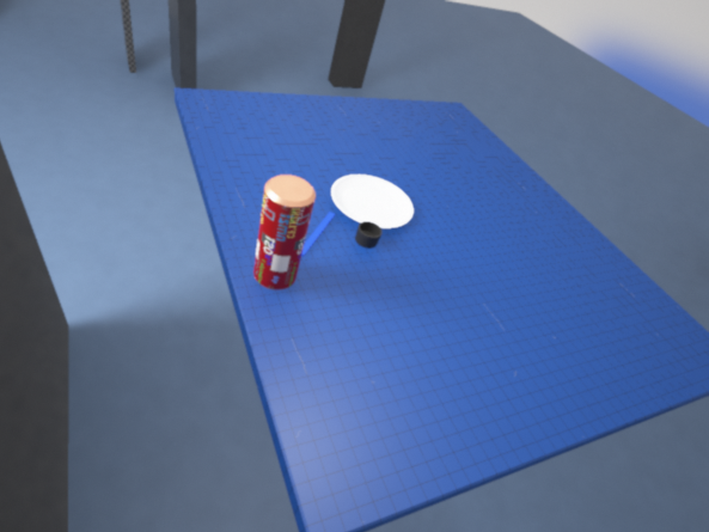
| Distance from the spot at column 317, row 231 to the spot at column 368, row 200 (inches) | 5.1 |
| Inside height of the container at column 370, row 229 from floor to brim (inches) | 0.7 |
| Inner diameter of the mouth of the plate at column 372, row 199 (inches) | 5.0 |
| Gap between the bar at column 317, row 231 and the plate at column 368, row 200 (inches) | 0.4 |
